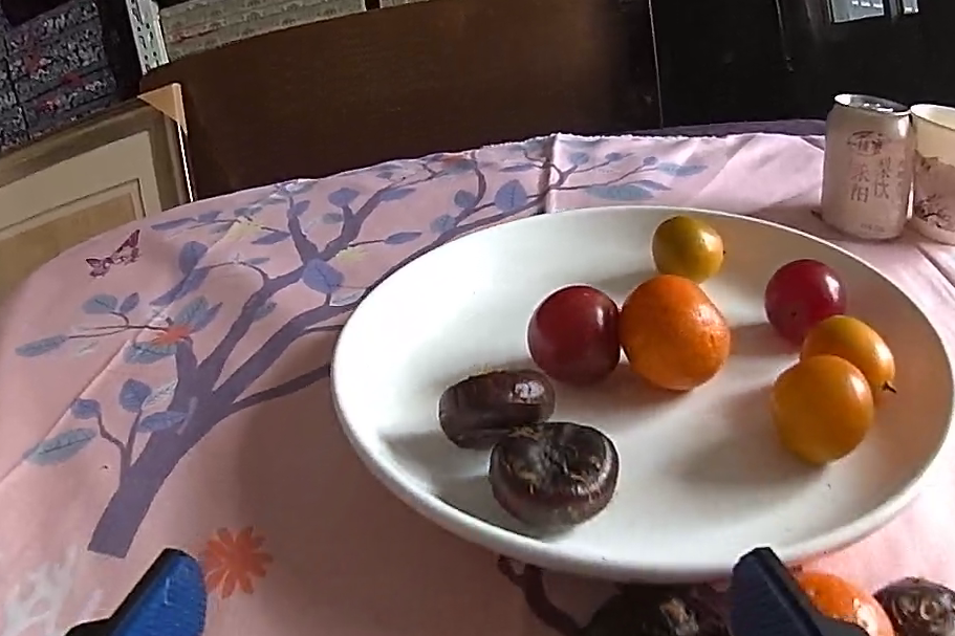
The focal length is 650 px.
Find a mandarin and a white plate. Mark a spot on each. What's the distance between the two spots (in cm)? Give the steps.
Mandarin: pixel (675, 331), depth: about 23.4 cm
White plate: pixel (403, 359), depth: about 28.1 cm
Difference in the image plane: about 10.7 cm
Depth difference = 28.1 - 23.4 = 4.7 cm
Distance = sqrt(difference in the image plane^2 + depth difference^2) = sqrt(10.7^2 + 4.7^2) = 11.7 cm
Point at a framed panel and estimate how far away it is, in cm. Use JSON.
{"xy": [57, 223], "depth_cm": 104.0}
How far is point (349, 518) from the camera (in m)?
0.230
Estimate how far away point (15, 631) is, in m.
0.190
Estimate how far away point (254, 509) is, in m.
0.239
